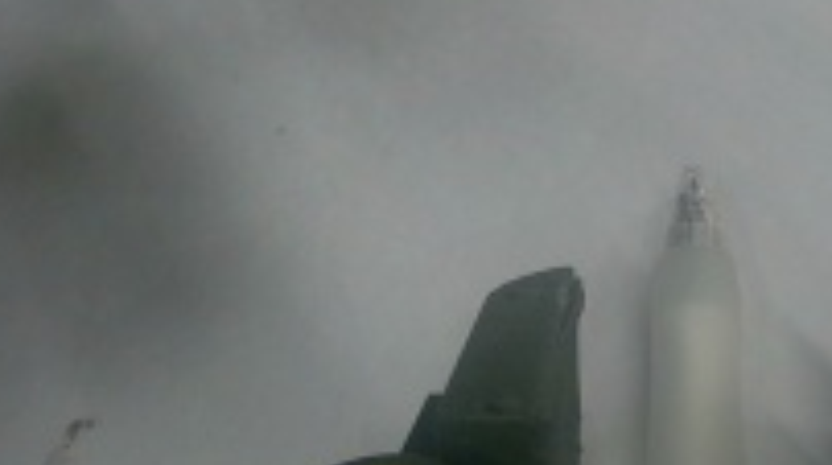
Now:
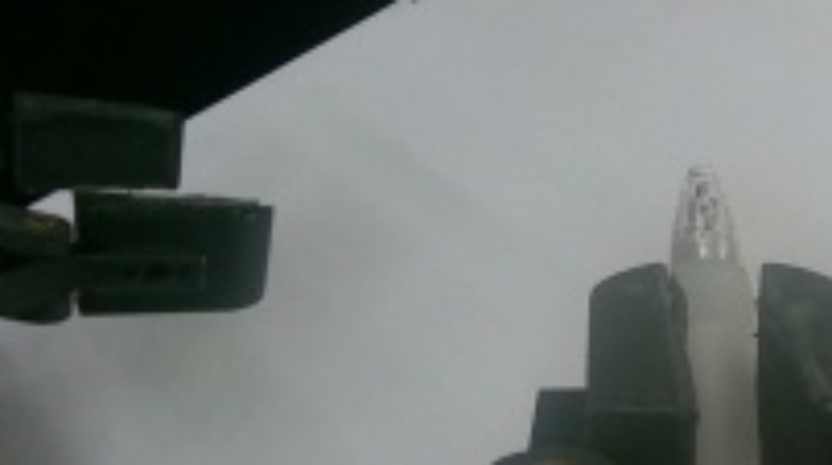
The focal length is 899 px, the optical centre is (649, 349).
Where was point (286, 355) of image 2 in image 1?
[584, 22]
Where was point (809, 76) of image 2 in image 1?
out of view
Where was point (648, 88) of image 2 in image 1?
out of view
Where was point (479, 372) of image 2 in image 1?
out of view
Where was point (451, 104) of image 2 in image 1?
out of view
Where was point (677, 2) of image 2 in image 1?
out of view
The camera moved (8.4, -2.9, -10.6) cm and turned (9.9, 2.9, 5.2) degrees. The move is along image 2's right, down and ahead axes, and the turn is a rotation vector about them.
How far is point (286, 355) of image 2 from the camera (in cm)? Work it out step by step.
In image 1: (584, 22)
Lens distortion: small
With the camera's turn undone = (584, 22) rotated by (-9.9, -2.9, -5.2) degrees = (521, 196)
Shift in x = 521 - 286 = 235 px
Pixels from centre = 521 - 649 = -128 px
Depth = (focal length * move right - pixels from centre * move ahead) / shift = (899 * 8.4 - (-128) * (-10.6)) / 235 = (7551.6 - 1356.8) / 235 = 6194.8 / 235 = 26.4 cm
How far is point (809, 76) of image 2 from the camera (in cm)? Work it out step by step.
In image 1: out of view, so can't triangulate
Estimated depth: about 31.9 cm
